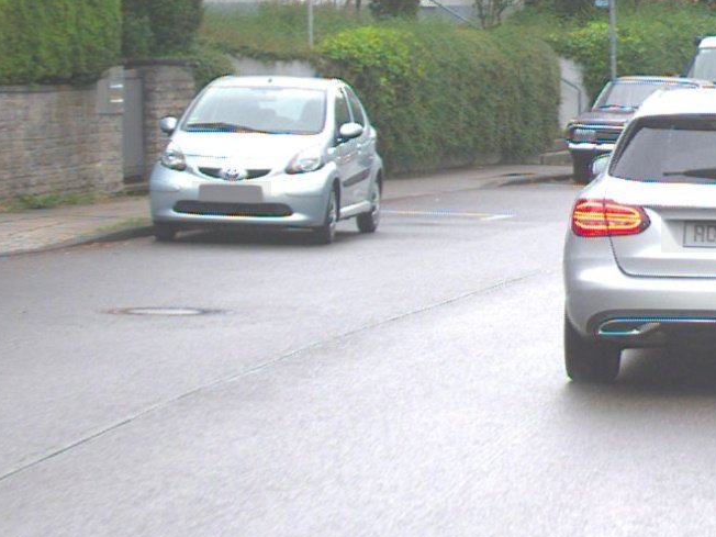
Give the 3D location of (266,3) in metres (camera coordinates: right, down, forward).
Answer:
(-1.17, -3.37, 48.25)

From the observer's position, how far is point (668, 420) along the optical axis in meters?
16.6

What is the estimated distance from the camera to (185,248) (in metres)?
30.4

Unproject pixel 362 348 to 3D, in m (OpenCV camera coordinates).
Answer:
(0.03, 0.42, 19.98)

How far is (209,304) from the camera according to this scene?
76.9 ft

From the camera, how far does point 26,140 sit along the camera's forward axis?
36.1 meters

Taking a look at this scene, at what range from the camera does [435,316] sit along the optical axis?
22.9 metres

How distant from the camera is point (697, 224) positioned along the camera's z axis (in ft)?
55.5

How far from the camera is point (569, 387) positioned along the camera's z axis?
58.3 ft

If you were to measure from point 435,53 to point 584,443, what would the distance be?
3389cm

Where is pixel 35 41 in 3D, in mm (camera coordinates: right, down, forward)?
(-3072, -2153, 36139)

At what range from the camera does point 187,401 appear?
55.1 feet

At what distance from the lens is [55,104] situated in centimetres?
3696
